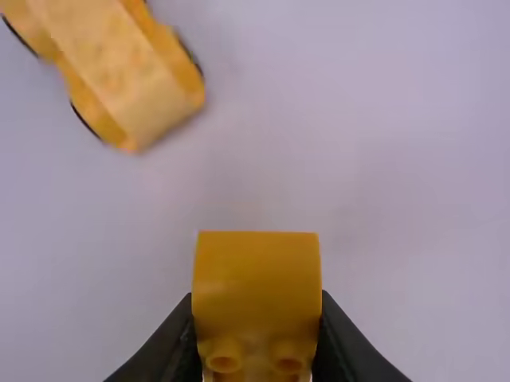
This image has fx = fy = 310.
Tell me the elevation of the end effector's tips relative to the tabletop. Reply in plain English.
The drop is 8.5 cm.

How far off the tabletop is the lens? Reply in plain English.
It's 17.6 cm up.

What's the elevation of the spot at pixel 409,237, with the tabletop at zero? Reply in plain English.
Its height is 0.0 cm.

